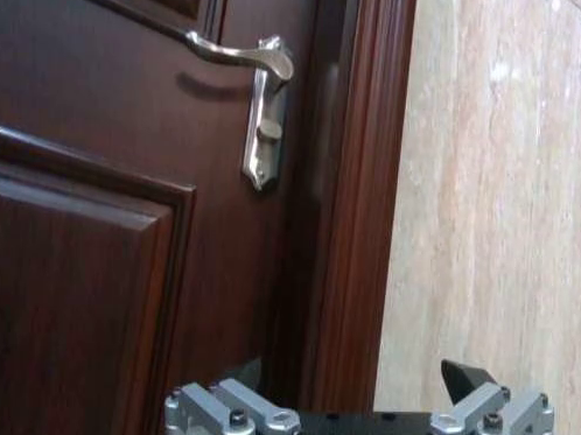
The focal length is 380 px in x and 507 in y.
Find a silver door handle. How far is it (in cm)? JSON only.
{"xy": [272, 61], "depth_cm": 42.0}
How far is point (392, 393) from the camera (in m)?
0.407
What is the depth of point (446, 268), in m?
0.445
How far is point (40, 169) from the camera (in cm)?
36.3
